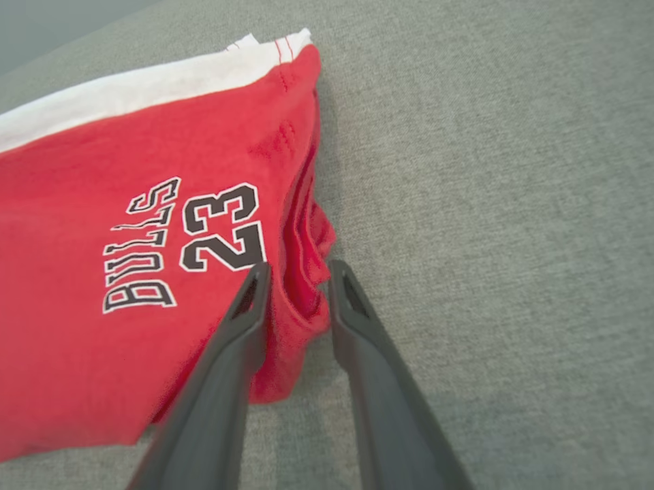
**Question:** depth from camera for the surface at x=601, y=162
I need it in mm.
**Answer:** Roughly 126 millimetres.

**Question:** Determine whether the surface at x=103, y=120 or the surface at x=50, y=471 is closer to the camera.
**Answer:** The surface at x=50, y=471.

**Question:** Tell me whether the surface at x=623, y=445 is closer to the camera than the surface at x=628, y=215. Reply YES or NO.
**Answer:** YES.

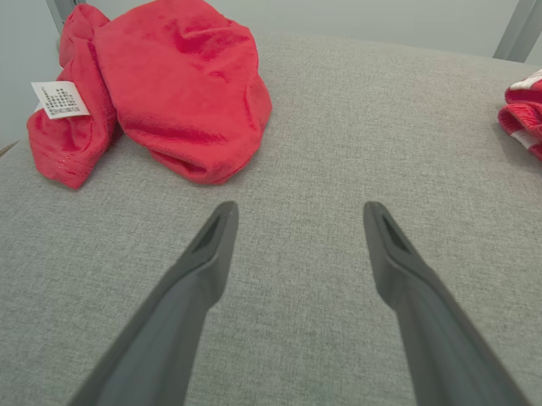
**Question:** depth from camera for the surface at x=445, y=88
I need it in mm.
**Answer:** Roughly 302 millimetres.

**Question:** Determine whether the surface at x=102, y=213 or the surface at x=155, y=331 is closer to the camera.
**Answer:** The surface at x=155, y=331.

**Question:** Tell me whether the surface at x=295, y=300 is closer to the camera than the surface at x=289, y=188. Reply YES or NO.
**Answer:** YES.

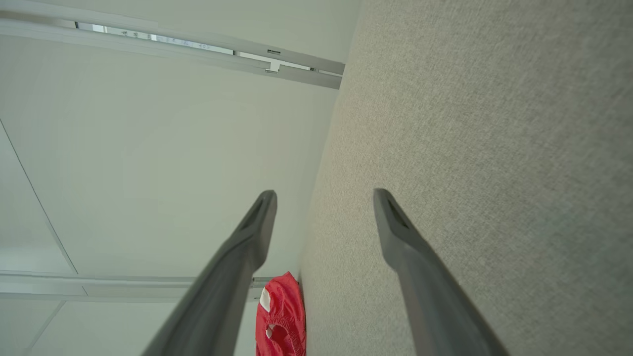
**Question:** depth from camera for the surface at x=519, y=281
I need it in mm.
**Answer:** Roughly 125 millimetres.

**Question:** Determine whether the surface at x=85, y=336 or the surface at x=380, y=66 is closer to the camera.
**Answer:** The surface at x=380, y=66.

**Question:** Tell me whether the surface at x=172, y=90 is closer to the camera than the surface at x=402, y=157. Reply YES or NO.
**Answer:** NO.

